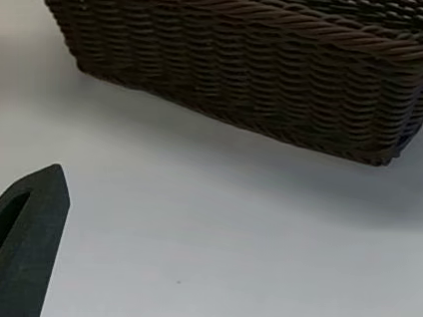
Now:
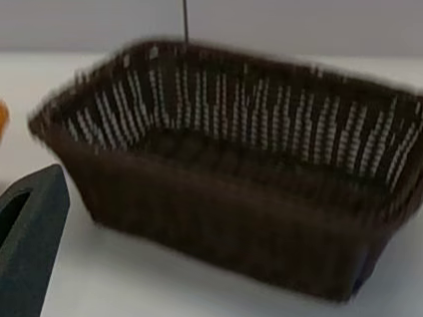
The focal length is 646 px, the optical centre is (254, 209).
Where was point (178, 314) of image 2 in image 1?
[178, 173]
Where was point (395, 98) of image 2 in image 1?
out of view
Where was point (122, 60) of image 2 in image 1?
out of view
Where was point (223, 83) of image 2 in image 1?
out of view
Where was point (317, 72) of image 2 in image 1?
out of view
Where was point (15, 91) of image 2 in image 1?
out of view
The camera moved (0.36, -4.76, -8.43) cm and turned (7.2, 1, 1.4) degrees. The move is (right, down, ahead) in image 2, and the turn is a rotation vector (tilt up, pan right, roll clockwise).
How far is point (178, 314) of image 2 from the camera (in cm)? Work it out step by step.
Same point in image 1: (178, 173)
Lens distortion: small
Corrected for the turn = (178, 173) rotated by (-7.2, -1, -1.4) degrees = (167, 256)
Shift in y = 256 − 314 = -58 px
Pixels from centre = 256 − 209 = 47 px
Depth = (focal length × move down − pixels from centre × move ahead) ÷ shift = (646 × (-4.76) − 47 × (-8.43)) ÷ (-58) = (-3074.96 − (-396.21)) ÷ (-58) = -2678.75 ÷ (-58) = 46.2 cm
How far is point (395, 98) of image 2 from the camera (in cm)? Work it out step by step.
Same point in image 1: out of view, so can't triangulate
Depth ≈ 52.4 cm
